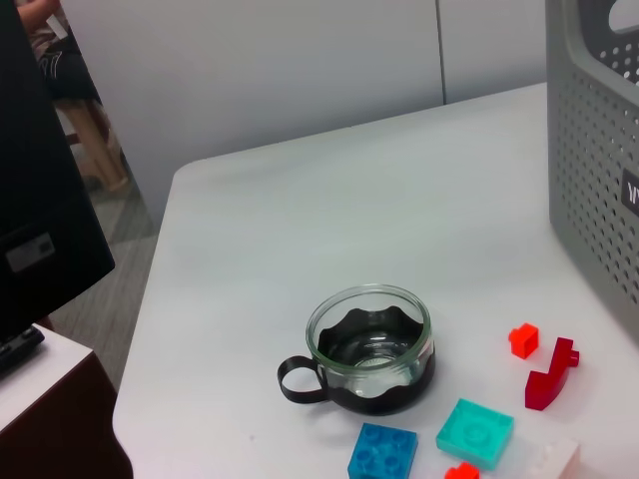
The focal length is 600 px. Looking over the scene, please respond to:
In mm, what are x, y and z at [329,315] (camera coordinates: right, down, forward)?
(3, 46, 383)

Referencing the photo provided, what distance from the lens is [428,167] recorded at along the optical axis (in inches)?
23.38

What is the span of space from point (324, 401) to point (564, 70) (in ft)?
0.82

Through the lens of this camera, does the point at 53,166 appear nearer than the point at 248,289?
No

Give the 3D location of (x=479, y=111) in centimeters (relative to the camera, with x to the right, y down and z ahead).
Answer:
(17.0, -14.6, 67.0)

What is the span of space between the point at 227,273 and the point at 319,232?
8.9 cm

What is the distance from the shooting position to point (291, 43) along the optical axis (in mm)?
689

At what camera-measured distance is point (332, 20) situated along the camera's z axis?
2.222ft

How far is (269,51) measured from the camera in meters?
0.69

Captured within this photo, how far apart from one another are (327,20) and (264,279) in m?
0.33

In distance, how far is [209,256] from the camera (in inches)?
21.49

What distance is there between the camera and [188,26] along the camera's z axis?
2.204 feet

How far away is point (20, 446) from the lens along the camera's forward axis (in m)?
0.74

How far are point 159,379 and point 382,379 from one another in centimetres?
17.6

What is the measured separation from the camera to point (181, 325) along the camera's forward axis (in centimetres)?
47.4

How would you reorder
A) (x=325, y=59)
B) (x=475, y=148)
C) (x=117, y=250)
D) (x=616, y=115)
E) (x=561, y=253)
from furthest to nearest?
(x=117, y=250) > (x=325, y=59) > (x=475, y=148) > (x=561, y=253) > (x=616, y=115)

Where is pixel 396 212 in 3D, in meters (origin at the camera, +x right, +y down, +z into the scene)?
(0.064, -0.028, 0.541)

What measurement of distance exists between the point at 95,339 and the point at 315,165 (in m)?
1.29

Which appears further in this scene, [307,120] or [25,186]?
[307,120]

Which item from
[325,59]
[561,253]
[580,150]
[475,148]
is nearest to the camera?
[580,150]

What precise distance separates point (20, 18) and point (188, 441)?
42.4 centimetres

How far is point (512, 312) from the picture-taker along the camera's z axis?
411 mm

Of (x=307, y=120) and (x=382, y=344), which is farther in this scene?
(x=307, y=120)
